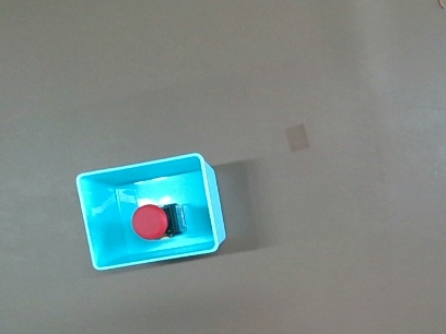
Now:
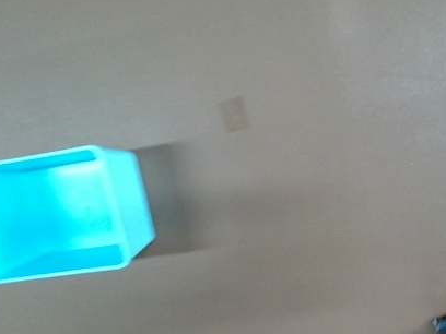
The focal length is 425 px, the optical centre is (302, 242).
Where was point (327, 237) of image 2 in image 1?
[370, 232]
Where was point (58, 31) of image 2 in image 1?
[161, 77]
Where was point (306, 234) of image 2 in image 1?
[354, 230]
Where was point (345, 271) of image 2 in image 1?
[386, 260]
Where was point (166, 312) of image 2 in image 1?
[233, 303]
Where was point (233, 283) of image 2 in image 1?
[292, 274]
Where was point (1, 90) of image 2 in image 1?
[110, 121]
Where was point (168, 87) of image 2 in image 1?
[246, 118]
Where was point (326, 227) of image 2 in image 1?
[369, 224]
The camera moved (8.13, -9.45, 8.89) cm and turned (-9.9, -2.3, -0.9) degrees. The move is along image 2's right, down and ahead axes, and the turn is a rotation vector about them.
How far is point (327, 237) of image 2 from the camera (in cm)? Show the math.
Match in image 1: (370, 232)
Lens distortion: small
With the camera's turn undone = (370, 232) rotated by (9.9, 2.3, 0.9) degrees = (390, 158)
Shift in y = 158 - 237 = -79 px
Pixels from centre = 158 - 242 = -84 px
Depth = (focal length · move down - pixels from centre · move ahead) / shift = (425 · (-9.45) - (-84) · 8.89) / (-79) = (-4016.25 - (-746.76)) / (-79) = -3269.49 / (-79) = 41.4 cm
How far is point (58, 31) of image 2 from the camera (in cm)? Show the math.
Match in image 1: (161, 77)
Lens distortion: small
With the camera's turn undone = (161, 77) rotated by (9.9, 2.3, 0.9) degrees = (172, -14)
Shift in x = 172 - 58 = 114 px
Pixels from centre = 172 - 302 = -130 px
Depth = (focal length · move right - pixels from centre · move ahead) / shift = (425 · 8.13 - (-130) · 8.89) / 114 = (3455.25 - (-1155.7)) / 114 = 4610.95 / 114 = 40.4 cm
